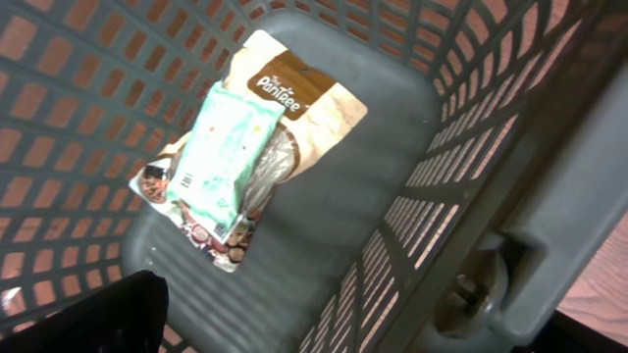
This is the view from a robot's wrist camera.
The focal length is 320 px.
**Question:** Which direction, right or left, would a robot push the brown label seen at (x=290, y=83) to get it to the grey basket seen at (x=444, y=58)?
A. left
B. right
**Answer:** B

**Question:** Horizontal direction for moving the grey basket seen at (x=444, y=58) to the pale teal packet seen at (x=236, y=121)? (left/right)
A. left
B. right
**Answer:** A

**Question:** Is a finger opening of 5cm too small for the pale teal packet seen at (x=236, y=121)?
A. No
B. Yes
**Answer:** B

**Question:** To land on the pale teal packet seen at (x=236, y=121), should the grey basket seen at (x=444, y=58) move up or down on screen?
A. up
B. down
**Answer:** B

